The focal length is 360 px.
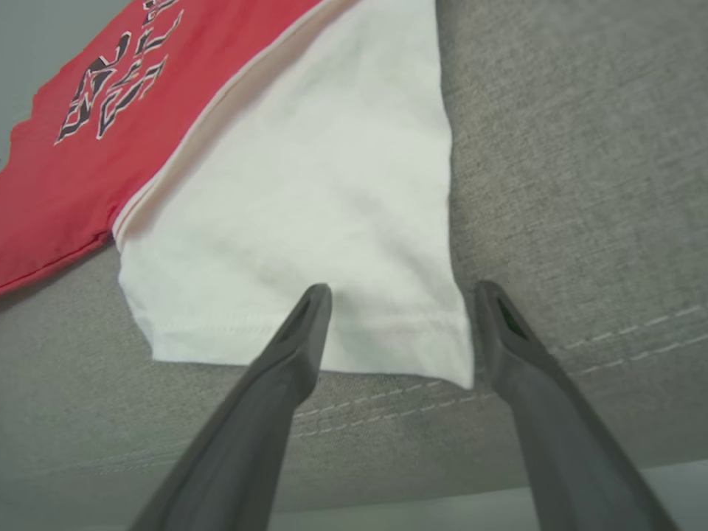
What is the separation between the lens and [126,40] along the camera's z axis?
0.26 metres

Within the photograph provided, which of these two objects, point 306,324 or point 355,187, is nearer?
point 306,324

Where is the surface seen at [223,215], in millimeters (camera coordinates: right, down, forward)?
(-46, -18, 134)

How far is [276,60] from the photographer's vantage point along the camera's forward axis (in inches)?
4.90

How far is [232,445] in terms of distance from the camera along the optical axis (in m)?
0.07

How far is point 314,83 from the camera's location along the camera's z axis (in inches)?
4.76

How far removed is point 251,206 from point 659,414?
13.3 cm

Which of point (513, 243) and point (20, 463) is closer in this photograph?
point (513, 243)

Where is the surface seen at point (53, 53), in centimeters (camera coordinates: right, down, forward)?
(-58.4, -41.3, 72.8)

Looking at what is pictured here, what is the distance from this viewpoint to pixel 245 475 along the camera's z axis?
0.06m

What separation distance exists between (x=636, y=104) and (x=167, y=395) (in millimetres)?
190

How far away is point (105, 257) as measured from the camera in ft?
0.62

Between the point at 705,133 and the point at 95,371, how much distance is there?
250mm

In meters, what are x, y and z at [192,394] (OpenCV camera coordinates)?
(-0.065, 0.052, 0.152)

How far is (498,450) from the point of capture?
104mm

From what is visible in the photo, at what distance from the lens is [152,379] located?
16.5 cm

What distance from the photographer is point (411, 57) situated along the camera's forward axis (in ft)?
0.34

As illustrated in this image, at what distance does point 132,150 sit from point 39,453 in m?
0.19

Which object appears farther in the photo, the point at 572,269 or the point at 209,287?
the point at 209,287

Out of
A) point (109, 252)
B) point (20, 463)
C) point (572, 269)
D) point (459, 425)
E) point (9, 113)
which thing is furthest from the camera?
point (9, 113)

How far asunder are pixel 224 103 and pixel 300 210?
53 mm

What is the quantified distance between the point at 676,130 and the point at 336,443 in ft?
0.43

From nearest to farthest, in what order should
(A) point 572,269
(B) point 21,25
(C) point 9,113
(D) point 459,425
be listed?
1. (A) point 572,269
2. (D) point 459,425
3. (B) point 21,25
4. (C) point 9,113
